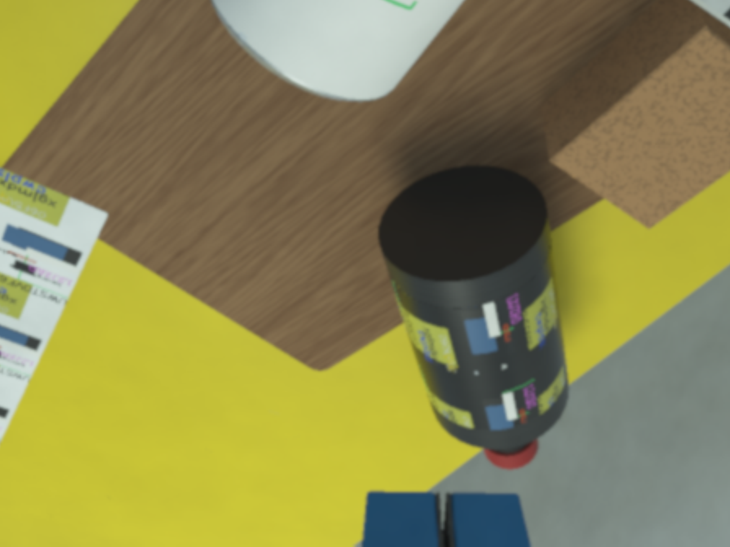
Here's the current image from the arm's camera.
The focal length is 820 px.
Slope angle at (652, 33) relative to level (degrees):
90
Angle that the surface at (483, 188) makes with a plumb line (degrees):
0
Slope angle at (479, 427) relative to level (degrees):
13
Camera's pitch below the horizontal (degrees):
44
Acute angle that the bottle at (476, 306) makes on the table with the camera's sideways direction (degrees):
76
